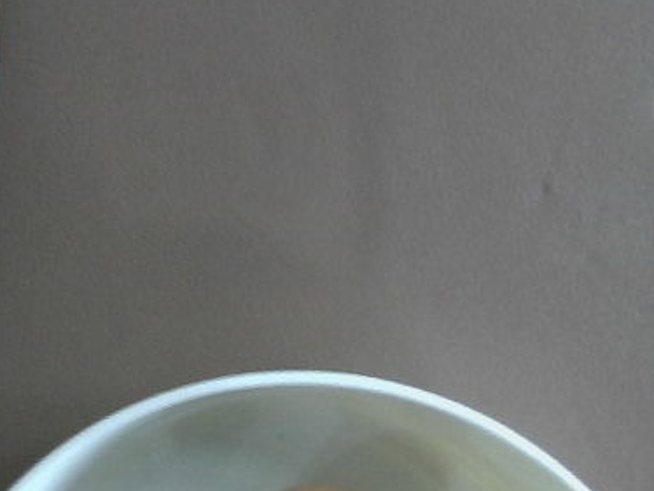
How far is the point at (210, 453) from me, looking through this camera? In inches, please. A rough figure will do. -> About 7 inches from the camera.
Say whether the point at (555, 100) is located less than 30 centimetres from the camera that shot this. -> yes
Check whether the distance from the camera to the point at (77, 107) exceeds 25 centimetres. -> no
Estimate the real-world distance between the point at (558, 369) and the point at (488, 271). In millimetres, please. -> About 25 millimetres.
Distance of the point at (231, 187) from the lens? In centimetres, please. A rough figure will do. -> 17 centimetres from the camera.
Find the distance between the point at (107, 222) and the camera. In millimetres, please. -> It's roughly 166 millimetres from the lens.
